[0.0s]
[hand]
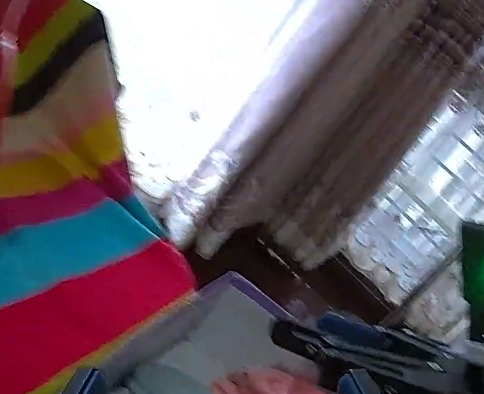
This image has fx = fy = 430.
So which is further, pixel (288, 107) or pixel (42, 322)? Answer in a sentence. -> Comparing pixel (42, 322) and pixel (288, 107), the more distant object is pixel (288, 107).
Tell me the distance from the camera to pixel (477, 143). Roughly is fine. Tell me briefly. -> The picture puts pixel (477, 143) at a depth of 1.7 metres.
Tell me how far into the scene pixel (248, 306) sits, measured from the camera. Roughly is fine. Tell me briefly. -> Pixel (248, 306) appears at a camera distance of 0.4 metres.
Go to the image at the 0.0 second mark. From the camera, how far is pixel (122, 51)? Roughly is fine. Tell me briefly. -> Pixel (122, 51) is at a depth of 0.9 metres.
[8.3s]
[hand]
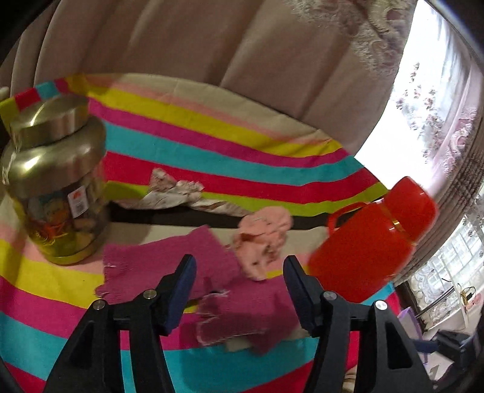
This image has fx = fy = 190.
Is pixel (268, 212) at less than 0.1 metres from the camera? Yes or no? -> no
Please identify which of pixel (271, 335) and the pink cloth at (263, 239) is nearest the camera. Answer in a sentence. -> Between pixel (271, 335) and the pink cloth at (263, 239), the lens is nearest to pixel (271, 335).
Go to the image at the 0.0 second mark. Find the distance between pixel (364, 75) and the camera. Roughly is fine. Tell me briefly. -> The depth at pixel (364, 75) is 1.6 metres.
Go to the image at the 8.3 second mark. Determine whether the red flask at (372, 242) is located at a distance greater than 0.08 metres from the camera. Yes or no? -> yes
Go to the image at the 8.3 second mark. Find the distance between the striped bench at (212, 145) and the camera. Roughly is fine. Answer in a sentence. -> In camera coordinates, the striped bench at (212, 145) has a depth of 0.4 metres.
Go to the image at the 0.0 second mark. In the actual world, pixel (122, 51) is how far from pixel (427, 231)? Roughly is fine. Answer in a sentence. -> The vector from pixel (122, 51) to pixel (427, 231) has a length of 1.6 metres.
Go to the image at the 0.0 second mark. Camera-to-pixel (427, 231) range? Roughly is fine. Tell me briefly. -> Measured from the camera, pixel (427, 231) is 1.9 metres away.
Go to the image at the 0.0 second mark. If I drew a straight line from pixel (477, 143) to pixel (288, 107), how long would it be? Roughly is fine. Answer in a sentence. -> A straight line from pixel (477, 143) to pixel (288, 107) would be 1.1 metres long.
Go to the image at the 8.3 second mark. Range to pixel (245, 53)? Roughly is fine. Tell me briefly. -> The distance between the lens and pixel (245, 53) is 0.3 metres.
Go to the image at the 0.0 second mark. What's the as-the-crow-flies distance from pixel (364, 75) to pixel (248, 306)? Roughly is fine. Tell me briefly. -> Pixel (364, 75) and pixel (248, 306) are 1.4 metres apart.
